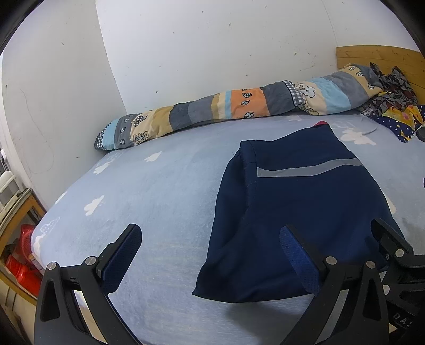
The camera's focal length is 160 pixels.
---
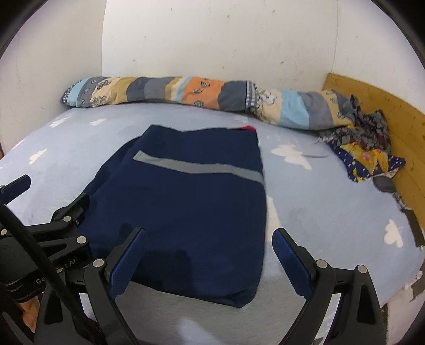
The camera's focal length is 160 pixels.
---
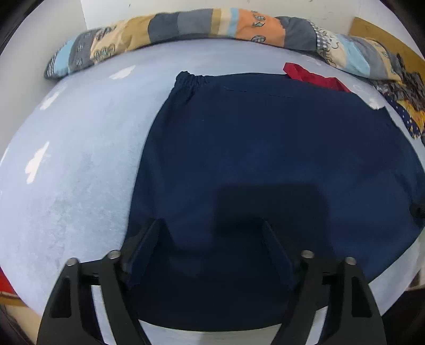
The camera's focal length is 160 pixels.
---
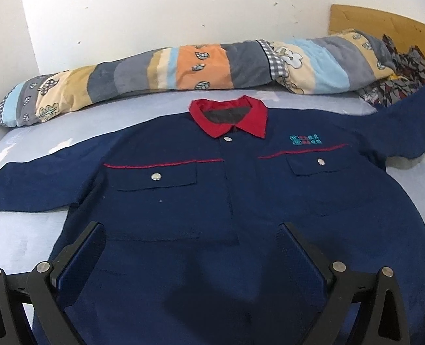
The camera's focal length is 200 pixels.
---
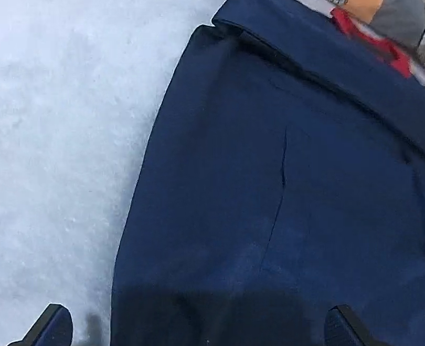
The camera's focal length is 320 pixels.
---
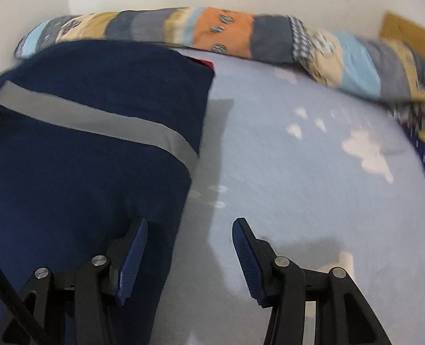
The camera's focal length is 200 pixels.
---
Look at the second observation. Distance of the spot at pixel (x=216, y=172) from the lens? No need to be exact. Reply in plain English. The z-distance from the camera to the spot at pixel (x=216, y=172) is 10 inches.
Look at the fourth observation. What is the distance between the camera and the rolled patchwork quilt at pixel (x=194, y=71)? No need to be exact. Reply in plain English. The scene depth at the rolled patchwork quilt at pixel (x=194, y=71) is 22 inches.
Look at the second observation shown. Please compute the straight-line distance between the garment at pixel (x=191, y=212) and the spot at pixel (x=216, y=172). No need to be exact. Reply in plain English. In the real scene, the garment at pixel (x=191, y=212) and the spot at pixel (x=216, y=172) are separated by 3 inches, point to point.
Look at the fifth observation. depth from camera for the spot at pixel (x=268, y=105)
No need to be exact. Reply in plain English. The spot at pixel (x=268, y=105) sits 10 inches from the camera.
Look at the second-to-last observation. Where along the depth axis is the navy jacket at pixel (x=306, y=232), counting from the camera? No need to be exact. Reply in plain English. The depth of the navy jacket at pixel (x=306, y=232) is 8 inches.
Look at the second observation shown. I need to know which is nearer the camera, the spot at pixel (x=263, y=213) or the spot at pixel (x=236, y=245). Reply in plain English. In the depth comparison of the spot at pixel (x=263, y=213) and the spot at pixel (x=236, y=245), the closer one is the spot at pixel (x=236, y=245).
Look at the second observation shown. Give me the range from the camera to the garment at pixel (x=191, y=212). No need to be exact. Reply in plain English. The range from the camera to the garment at pixel (x=191, y=212) is 8 inches.
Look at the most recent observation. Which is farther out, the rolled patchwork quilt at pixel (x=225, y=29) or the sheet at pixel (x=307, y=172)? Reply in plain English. Out of the rolled patchwork quilt at pixel (x=225, y=29) and the sheet at pixel (x=307, y=172), the one further from the camera is the rolled patchwork quilt.
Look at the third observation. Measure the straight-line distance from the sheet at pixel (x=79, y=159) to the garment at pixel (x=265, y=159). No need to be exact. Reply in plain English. The straight-line distance between the sheet at pixel (x=79, y=159) and the garment at pixel (x=265, y=159) is 9 inches.
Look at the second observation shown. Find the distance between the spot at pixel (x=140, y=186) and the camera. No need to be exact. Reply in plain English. In camera coordinates, the spot at pixel (x=140, y=186) has a depth of 9 inches.
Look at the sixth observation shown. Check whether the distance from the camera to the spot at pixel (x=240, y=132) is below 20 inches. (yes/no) yes
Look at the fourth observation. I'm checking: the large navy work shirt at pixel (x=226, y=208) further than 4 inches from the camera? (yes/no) yes
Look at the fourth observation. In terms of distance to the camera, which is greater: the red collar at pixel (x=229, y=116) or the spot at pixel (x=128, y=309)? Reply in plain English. Seen from the camera, of the red collar at pixel (x=229, y=116) and the spot at pixel (x=128, y=309) the further one is the red collar at pixel (x=229, y=116).
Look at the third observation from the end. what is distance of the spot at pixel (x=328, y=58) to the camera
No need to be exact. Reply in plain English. The distance from the camera to the spot at pixel (x=328, y=58) comes out to 21 inches.
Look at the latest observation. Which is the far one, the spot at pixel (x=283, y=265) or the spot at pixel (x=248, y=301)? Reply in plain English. Between the spot at pixel (x=283, y=265) and the spot at pixel (x=248, y=301), the one lying at greater depth is the spot at pixel (x=248, y=301).
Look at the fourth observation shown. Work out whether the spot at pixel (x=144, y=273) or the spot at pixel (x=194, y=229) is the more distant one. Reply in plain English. Between the spot at pixel (x=144, y=273) and the spot at pixel (x=194, y=229), the object deeper in the scene is the spot at pixel (x=194, y=229).
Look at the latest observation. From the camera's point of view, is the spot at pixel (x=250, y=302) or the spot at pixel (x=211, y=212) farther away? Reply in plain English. Of the spot at pixel (x=211, y=212) and the spot at pixel (x=250, y=302), the one farther from the camera is the spot at pixel (x=211, y=212).
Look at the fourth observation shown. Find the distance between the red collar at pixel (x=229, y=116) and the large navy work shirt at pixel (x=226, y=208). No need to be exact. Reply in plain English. Taking depth into account, the red collar at pixel (x=229, y=116) and the large navy work shirt at pixel (x=226, y=208) are 10 inches apart.
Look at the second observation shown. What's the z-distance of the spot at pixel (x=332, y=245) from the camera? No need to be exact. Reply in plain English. In camera coordinates, the spot at pixel (x=332, y=245) has a depth of 8 inches.
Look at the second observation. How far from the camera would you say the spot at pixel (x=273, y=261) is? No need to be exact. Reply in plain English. Relative to the camera, the spot at pixel (x=273, y=261) sits at a depth of 8 inches.
